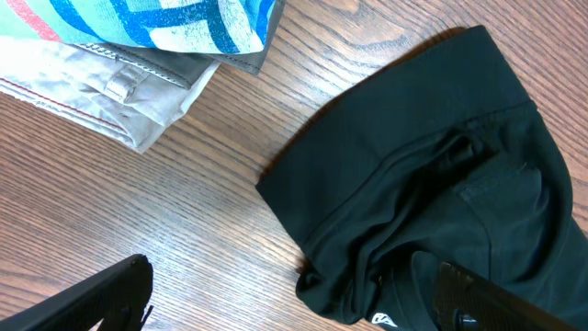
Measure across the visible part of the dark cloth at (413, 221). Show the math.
Physical size: about 18.6 cm
Edge pixels: (309, 261), (565, 164)
Apparent size = sqrt((565 - 309)^2 + (261 - 164)^2) = 274 px
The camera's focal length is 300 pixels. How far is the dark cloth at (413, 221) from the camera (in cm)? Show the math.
Depth = focal length * physical size / apparent size = 300 * 18.6 / 274 = 20.4 cm
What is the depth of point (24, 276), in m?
0.219
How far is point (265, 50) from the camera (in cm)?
15.0
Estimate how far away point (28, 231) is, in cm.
21.0
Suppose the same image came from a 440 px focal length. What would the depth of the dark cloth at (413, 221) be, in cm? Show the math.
Depth = focal length * physical size / apparent size = 440 * 18.6 / 274 = 29.9 cm
